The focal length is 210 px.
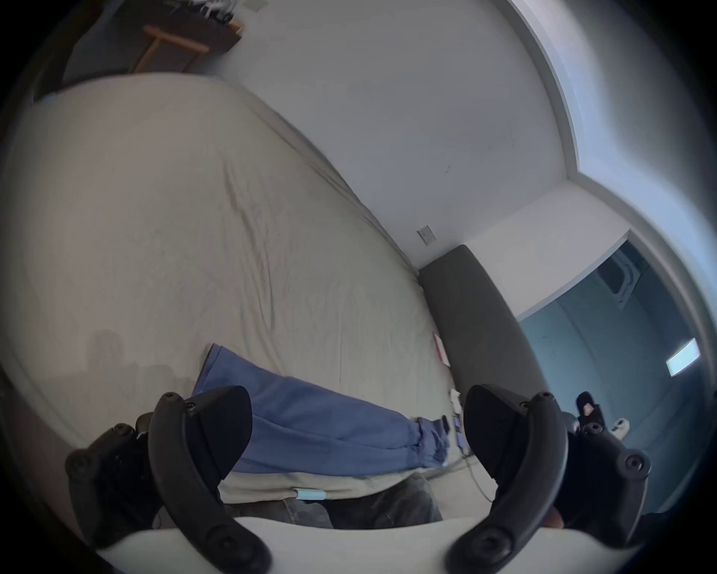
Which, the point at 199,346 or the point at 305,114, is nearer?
the point at 199,346

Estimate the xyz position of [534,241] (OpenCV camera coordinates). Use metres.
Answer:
(1.336, -0.356, 1.232)

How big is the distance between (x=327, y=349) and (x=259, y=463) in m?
0.241

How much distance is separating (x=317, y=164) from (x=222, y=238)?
0.887 metres

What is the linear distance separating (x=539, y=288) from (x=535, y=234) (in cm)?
49.7

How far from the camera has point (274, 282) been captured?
35.7 centimetres

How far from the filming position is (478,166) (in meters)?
1.216

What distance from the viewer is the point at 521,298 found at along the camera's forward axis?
44.45 inches

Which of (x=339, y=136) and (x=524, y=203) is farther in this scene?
(x=524, y=203)

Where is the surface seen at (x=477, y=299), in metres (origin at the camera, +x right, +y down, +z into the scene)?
(0.802, 0.076, 1.292)

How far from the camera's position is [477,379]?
1017 mm

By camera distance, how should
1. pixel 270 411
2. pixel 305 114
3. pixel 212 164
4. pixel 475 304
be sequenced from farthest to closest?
1. pixel 475 304
2. pixel 305 114
3. pixel 212 164
4. pixel 270 411

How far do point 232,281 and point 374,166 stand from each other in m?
1.260

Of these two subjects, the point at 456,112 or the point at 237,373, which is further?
the point at 456,112

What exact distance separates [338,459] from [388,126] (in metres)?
1.493

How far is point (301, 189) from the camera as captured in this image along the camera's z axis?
2.178 feet

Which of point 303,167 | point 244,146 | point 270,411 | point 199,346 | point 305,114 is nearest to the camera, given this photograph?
point 199,346

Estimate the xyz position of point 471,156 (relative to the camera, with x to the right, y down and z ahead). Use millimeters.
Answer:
(794, -921, 1169)

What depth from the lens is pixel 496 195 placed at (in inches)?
53.94

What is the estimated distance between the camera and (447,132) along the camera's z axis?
106.0 cm

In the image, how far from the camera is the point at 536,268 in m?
1.135

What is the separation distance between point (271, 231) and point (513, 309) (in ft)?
4.626

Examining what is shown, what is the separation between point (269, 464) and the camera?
7.04 inches
